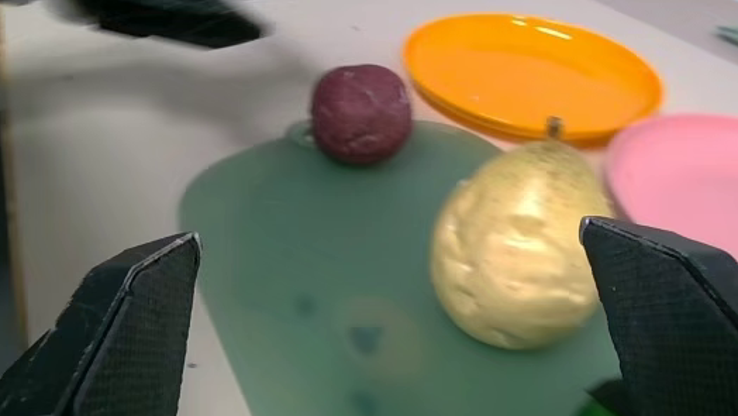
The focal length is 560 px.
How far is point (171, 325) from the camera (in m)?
0.084
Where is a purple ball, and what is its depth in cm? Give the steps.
Position in the image: (361, 102)
Edge pixels: (311, 114), (410, 114)
Size in the image = 410 - 311 = 99 px
Physical size ≈ 5.4 cm
Distance = focal length * physical size / size in the image = 560 * 5.4 / 99 = 30.5 cm
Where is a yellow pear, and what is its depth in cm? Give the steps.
Position in the image: (510, 271)
Edge pixels: (444, 306), (604, 196)
Size in the image = sqrt((604 - 444)^2 + (306 - 196)^2) = 194 px
Physical size ≈ 7.2 cm
Distance = focal length * physical size / size in the image = 560 * 7.2 / 194 = 20.8 cm
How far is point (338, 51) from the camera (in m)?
0.460
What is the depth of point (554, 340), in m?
0.213
